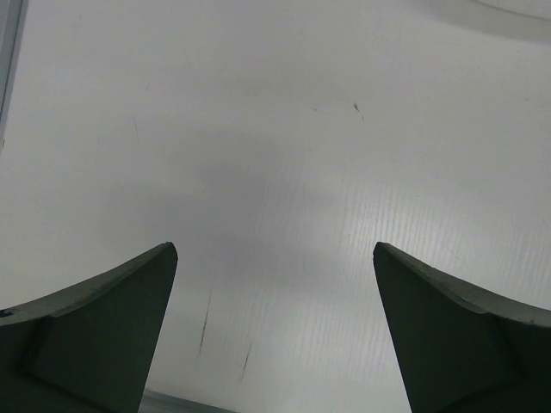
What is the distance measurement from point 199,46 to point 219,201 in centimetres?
13.4

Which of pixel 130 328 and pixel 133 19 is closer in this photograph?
pixel 130 328

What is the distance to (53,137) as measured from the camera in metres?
0.301

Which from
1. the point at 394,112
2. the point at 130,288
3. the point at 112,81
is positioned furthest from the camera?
the point at 112,81

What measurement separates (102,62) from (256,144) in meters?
0.154

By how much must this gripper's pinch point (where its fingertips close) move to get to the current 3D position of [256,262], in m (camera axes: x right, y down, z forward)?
(-0.004, 0.023, 0.137)

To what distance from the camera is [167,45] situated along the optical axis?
0.289m

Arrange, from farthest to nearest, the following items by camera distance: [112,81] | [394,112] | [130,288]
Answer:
1. [112,81]
2. [394,112]
3. [130,288]

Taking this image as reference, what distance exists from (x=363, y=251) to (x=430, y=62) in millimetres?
166

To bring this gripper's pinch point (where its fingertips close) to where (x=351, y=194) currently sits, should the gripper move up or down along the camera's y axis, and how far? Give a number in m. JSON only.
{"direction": "up", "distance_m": 0.036}

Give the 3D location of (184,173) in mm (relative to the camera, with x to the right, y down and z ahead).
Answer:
(-68, -37, 290)

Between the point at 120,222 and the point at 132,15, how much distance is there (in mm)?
182

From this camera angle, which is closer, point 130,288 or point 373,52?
point 130,288

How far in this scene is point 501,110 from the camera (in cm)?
26.3

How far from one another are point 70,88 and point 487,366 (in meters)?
0.348

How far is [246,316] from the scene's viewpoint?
0.950ft

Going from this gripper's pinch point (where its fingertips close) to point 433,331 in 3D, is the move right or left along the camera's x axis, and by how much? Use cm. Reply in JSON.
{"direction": "right", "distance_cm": 4.9}

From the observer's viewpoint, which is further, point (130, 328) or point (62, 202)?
point (62, 202)

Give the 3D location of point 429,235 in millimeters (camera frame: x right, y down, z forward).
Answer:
(137, 16, 272)

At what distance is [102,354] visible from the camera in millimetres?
90

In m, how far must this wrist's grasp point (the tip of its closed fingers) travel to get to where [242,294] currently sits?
0.149

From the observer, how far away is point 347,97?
0.904 ft

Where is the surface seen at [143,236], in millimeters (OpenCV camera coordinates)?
(-105, 17, 296)

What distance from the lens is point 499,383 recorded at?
2.53 inches

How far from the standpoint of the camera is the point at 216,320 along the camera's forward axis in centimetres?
29.2

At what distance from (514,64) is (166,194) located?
30.8 centimetres

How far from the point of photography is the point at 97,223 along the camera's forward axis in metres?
0.300
